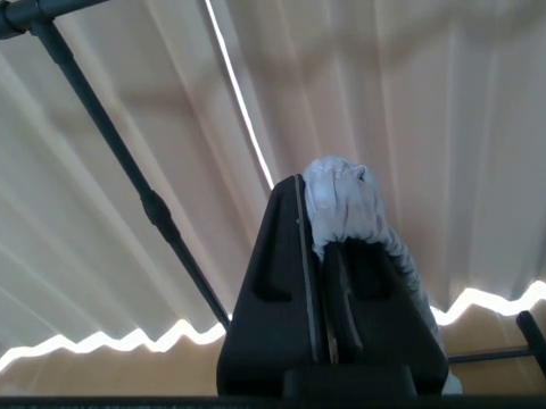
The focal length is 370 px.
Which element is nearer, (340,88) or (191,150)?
(340,88)

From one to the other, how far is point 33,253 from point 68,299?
23.7cm

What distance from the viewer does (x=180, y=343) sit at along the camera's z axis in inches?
55.75

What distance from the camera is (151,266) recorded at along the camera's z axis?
3.706ft

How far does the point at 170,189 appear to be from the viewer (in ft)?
2.869

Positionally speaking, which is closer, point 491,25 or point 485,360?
point 491,25

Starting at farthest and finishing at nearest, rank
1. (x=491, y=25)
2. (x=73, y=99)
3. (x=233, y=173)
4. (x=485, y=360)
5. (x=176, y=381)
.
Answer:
1. (x=176, y=381)
2. (x=485, y=360)
3. (x=233, y=173)
4. (x=73, y=99)
5. (x=491, y=25)

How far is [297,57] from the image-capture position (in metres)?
0.705

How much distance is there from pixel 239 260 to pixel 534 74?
0.829 metres

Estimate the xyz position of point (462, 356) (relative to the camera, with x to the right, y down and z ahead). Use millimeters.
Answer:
(551, 442, 1084)

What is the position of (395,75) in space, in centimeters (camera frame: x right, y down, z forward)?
(23.6, -25.1, 72.6)

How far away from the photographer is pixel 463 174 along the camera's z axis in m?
0.853

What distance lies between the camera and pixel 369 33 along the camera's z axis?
67.2 cm

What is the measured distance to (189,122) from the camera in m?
0.818

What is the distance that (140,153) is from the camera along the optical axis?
810 millimetres

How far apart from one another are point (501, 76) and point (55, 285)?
1.356 m

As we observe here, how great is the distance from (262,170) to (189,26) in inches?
12.77

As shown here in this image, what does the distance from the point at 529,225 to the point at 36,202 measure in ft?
4.086

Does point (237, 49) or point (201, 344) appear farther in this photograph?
point (201, 344)

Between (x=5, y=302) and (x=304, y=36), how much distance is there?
1.372 metres

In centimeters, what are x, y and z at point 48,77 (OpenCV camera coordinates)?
(-43.0, -24.3, 72.7)

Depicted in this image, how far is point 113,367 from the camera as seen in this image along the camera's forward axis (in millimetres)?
1422

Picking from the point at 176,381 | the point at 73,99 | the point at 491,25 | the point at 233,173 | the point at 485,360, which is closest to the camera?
the point at 491,25
